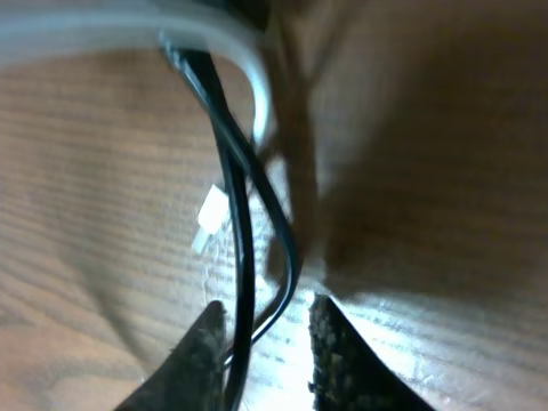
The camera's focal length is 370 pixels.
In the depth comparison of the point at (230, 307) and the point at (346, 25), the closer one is the point at (346, 25).
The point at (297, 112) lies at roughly 9.5 centimetres from the camera.
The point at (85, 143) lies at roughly 12.0 centimetres from the camera.
